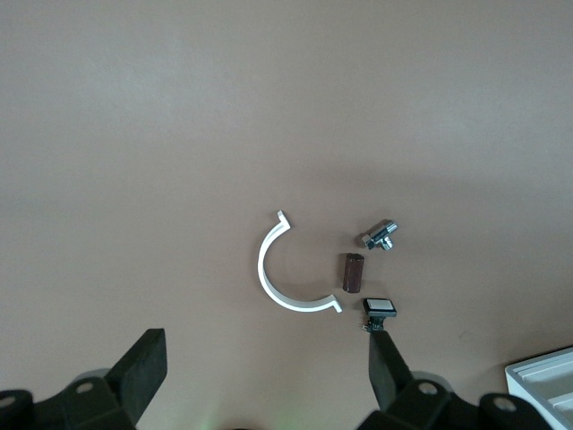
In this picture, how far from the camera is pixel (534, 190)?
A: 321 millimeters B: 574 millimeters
B
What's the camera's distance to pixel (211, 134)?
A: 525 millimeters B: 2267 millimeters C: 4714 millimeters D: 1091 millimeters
A
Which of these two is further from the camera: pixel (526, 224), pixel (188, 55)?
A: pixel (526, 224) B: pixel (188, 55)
A
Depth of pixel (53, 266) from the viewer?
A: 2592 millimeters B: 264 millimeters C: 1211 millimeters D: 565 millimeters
D
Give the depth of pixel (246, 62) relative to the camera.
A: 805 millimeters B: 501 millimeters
B
